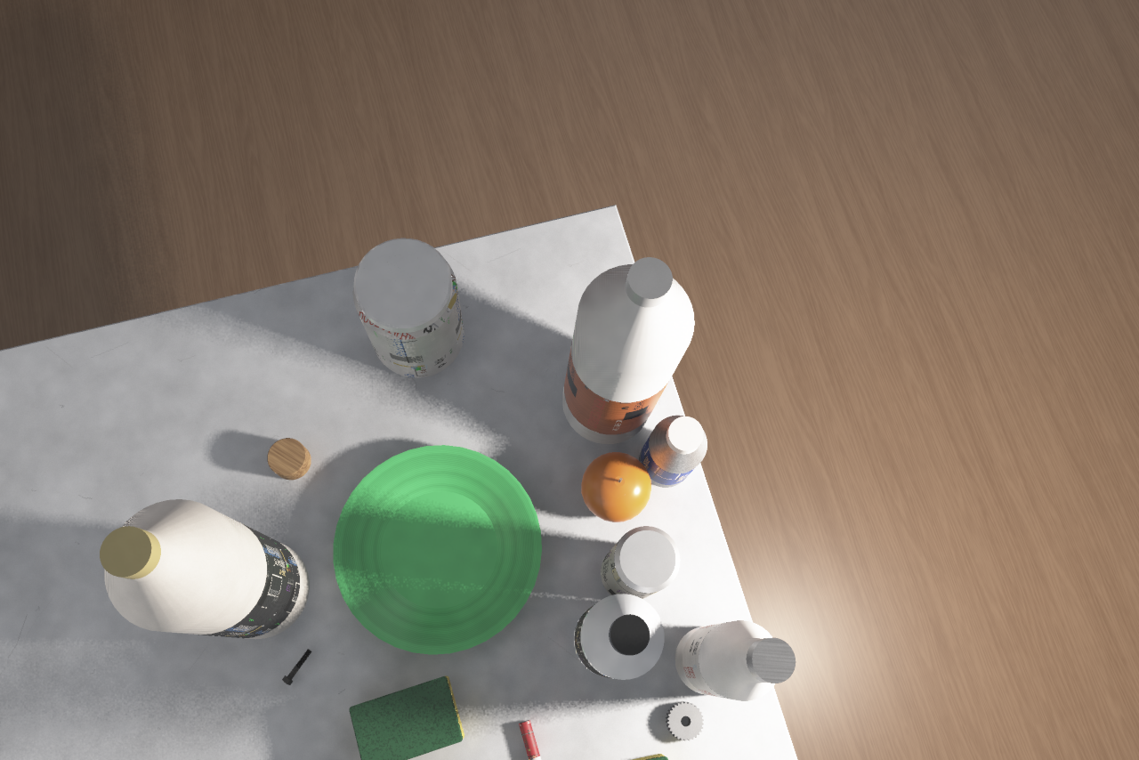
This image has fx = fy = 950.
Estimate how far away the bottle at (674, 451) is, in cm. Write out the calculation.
Physical size ≈ 4.8 cm
Endpoints: (652, 432), (693, 469)
Size in the image = √((693 - 652)² + (469 - 432)²) = 55 px
Distance from the camera = focal length × physical size / size in the image = 950 × 4.8 / 55 = 82.9 cm
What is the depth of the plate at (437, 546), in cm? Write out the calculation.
Physical size ≈ 18.7 cm
Endpoints: (390, 643), (484, 454)
Size in the image = √((484 - 390)² + (643 - 454)²) = 211 px
Distance from the camera = focal length × physical size / size in the image = 950 × 18.7 / 211 = 84.2 cm
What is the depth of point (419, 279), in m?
0.804
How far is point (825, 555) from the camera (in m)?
1.532
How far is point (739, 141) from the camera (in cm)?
174.0
